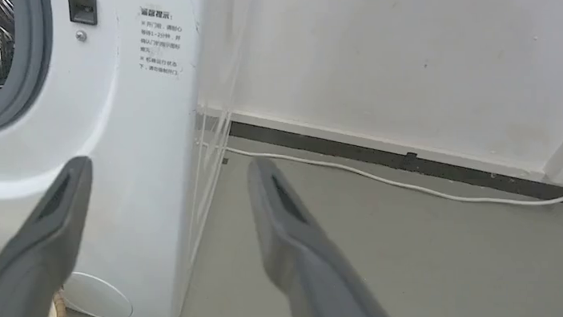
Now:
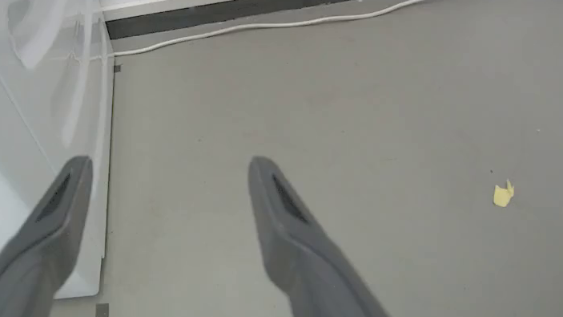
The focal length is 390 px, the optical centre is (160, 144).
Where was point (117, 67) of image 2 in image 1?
[225, 160]
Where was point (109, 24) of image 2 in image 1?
[232, 123]
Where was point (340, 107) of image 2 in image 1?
[407, 269]
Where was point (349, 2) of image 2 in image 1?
[441, 180]
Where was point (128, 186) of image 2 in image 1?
[209, 262]
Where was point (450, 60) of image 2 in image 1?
[518, 265]
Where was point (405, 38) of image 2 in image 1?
[483, 231]
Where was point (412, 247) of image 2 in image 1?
out of view
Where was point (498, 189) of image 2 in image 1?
out of view
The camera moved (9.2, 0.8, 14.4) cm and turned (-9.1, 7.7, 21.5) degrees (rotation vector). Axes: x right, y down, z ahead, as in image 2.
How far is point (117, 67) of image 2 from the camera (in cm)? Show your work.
In image 1: (225, 160)
Lens distortion: small
Corrected for the turn = (225, 160) rotated by (9.1, -7.7, -21.5) degrees = (163, 84)
Shift in x = 163 - 117 = 46 px
Pixels from centre = 163 - 160 = 3 px
Depth = (focal length * move right - pixels from centre * move ahead) / shift = (390 * 9.2 - 3 * 14.4) / 46 = (3588 - 43.2) / 46 = 3544.8 / 46 = 77.1 cm
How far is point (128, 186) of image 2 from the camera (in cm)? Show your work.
In image 1: (209, 262)
Lens distortion: small
Corrected for the turn = (209, 262) rotated by (9.1, -7.7, -21.5) degrees = (184, 182)
Shift in x = 184 - 128 = 56 px
Pixels from centre = 184 - 160 = 24 px
Depth = (focal length * move right - pixels from centre * move ahead) / shift = (390 * 9.2 - 24 * 14.4) / 56 = (3588 - 345.6) / 56 = 3242.4 / 56 = 57.9 cm
